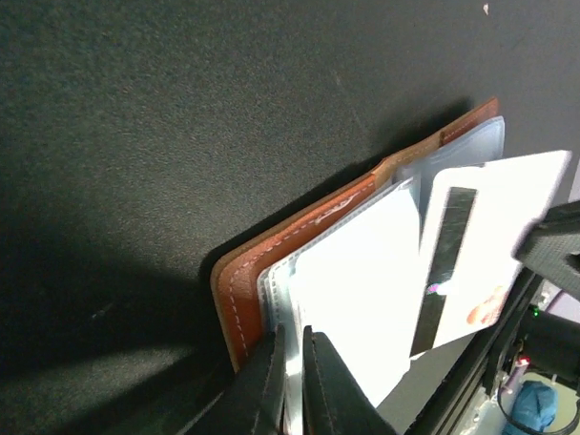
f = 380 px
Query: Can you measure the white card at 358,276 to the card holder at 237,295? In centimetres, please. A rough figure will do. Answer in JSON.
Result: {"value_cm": 4}
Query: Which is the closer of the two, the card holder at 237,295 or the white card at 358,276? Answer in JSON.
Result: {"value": "card holder"}
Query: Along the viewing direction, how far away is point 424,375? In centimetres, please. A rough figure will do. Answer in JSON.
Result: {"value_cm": 22}
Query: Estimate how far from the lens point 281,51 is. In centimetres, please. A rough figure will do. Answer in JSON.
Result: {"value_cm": 8}
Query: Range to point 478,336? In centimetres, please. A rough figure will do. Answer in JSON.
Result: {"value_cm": 34}
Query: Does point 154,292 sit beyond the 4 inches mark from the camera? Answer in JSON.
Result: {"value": false}
